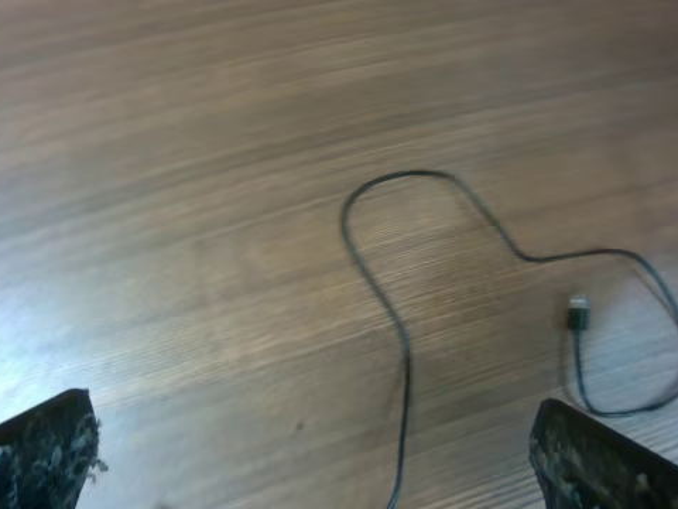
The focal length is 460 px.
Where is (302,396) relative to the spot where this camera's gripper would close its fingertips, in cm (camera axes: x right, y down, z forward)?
(-2.1, 6.7, 23.1)

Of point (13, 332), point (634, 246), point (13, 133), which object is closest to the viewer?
point (13, 332)

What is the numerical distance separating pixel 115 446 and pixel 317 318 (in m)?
0.162

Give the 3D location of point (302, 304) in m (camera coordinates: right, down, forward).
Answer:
(-0.027, 0.038, 0.343)

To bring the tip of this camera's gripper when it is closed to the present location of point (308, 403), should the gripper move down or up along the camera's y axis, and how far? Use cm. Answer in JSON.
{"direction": "down", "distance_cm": 7.2}

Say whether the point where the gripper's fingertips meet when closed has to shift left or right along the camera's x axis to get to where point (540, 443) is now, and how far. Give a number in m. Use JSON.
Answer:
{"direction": "right", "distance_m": 0.046}

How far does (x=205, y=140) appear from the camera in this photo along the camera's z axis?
1.196 ft

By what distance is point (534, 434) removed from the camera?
0.097 metres

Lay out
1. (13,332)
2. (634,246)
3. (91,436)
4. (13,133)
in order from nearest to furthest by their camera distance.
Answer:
(91,436) → (13,332) → (13,133) → (634,246)

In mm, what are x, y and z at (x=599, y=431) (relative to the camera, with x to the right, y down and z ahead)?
(44, 30, 78)

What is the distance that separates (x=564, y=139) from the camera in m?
0.411

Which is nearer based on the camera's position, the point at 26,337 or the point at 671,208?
the point at 26,337

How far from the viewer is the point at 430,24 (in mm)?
423

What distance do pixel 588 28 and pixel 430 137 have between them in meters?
0.208

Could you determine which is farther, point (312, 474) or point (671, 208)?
point (671, 208)

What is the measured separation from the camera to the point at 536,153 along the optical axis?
1.324ft

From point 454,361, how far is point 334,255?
121 mm

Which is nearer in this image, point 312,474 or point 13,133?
point 312,474

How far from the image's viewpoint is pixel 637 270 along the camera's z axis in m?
0.389

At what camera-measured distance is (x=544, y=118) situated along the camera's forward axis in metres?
0.414

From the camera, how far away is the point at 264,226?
35.3 cm

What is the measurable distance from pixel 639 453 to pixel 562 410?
18 millimetres

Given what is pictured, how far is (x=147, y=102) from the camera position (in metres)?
0.366

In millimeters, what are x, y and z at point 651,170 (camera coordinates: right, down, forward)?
(278, -75, 416)

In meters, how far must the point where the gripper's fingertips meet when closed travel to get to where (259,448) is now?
0.245

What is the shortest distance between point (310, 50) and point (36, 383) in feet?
1.107

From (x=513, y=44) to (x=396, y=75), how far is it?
4.77 inches
